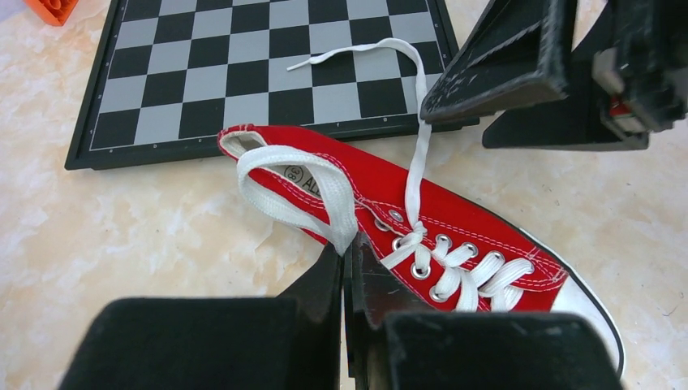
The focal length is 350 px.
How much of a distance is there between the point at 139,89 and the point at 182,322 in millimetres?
322

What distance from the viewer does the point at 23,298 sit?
24.9 cm

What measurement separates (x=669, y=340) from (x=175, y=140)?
0.360 meters

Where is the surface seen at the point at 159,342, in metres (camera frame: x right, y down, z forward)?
(-0.018, 0.014, 0.034)

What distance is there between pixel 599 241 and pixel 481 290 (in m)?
0.113

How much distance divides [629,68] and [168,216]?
11.30 inches

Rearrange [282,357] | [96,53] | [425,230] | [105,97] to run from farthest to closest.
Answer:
[96,53] → [105,97] → [425,230] → [282,357]

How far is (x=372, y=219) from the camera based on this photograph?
0.199 meters

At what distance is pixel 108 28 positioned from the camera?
326 millimetres

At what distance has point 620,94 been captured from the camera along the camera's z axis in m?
0.138

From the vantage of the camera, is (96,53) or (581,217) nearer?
(581,217)

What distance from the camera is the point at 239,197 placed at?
27.0 centimetres

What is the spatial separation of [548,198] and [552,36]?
0.151 m

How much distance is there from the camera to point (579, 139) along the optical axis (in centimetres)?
19.3

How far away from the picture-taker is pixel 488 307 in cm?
19.0

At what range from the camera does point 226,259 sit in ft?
0.822

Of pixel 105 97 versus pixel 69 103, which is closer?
pixel 105 97

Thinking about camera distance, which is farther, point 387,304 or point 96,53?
point 96,53

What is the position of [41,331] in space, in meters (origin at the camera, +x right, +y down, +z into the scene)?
(-0.212, 0.094, 0.238)

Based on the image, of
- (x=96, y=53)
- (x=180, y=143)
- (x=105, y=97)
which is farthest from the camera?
(x=96, y=53)

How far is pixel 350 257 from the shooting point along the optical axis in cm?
11.9

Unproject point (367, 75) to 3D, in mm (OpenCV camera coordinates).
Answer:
(15, -97, 284)

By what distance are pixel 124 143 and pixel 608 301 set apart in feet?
1.192
